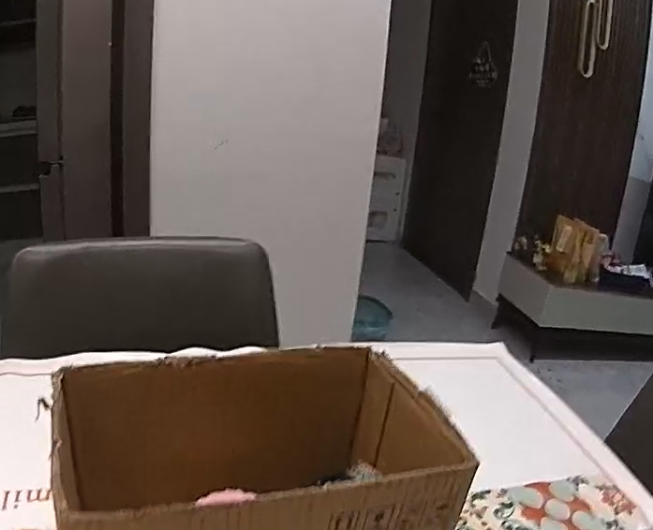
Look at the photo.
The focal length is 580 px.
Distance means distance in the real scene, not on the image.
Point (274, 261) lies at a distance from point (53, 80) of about 0.826 m.
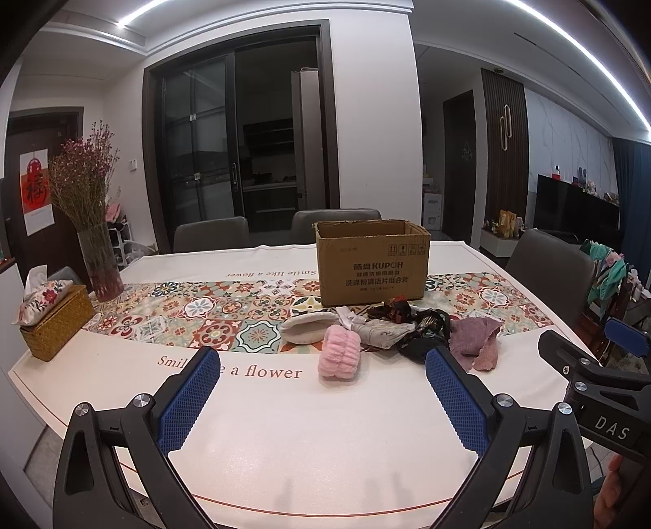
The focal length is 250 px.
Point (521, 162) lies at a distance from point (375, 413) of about 3.193 m.
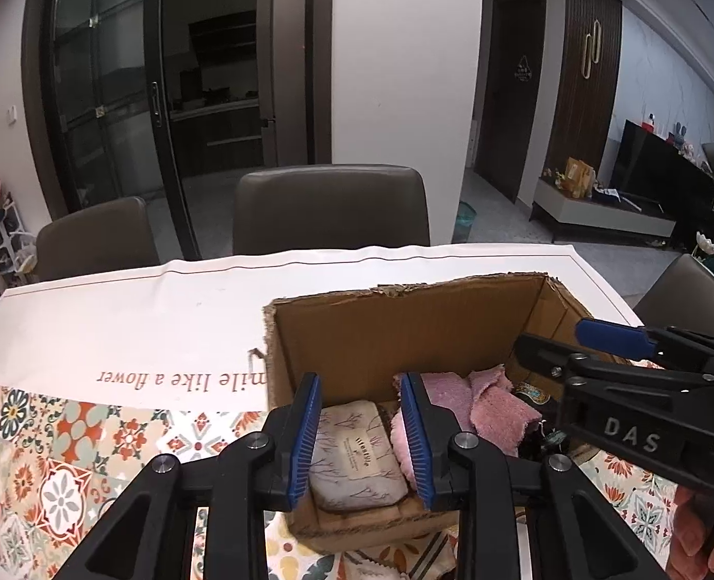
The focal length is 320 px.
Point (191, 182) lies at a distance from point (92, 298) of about 2.983 m.
